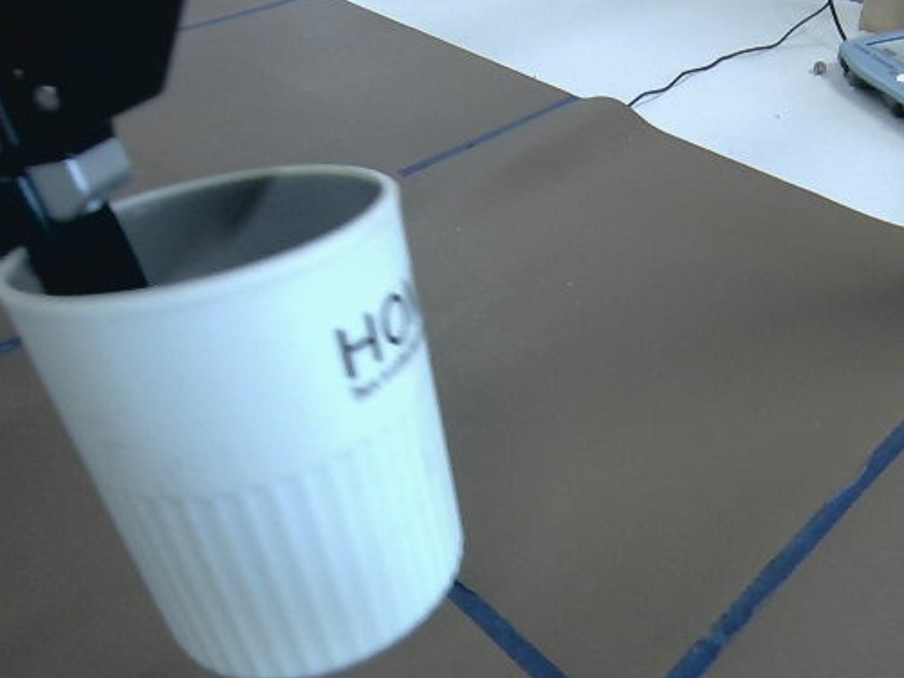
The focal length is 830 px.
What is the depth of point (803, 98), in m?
0.960
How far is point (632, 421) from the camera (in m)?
0.436
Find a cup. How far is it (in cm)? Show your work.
Pixel: (246, 399)
Opposite edges: (101, 495), (426, 346)
Apparent span = √((426 − 101)² + (495 − 346)²) = 358 px
Actual span ≈ 8.6 cm
Distance = focal length × actual span / apparent span = 830 × 8.6 / 358 = 19.9 cm
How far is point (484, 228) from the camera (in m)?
0.578
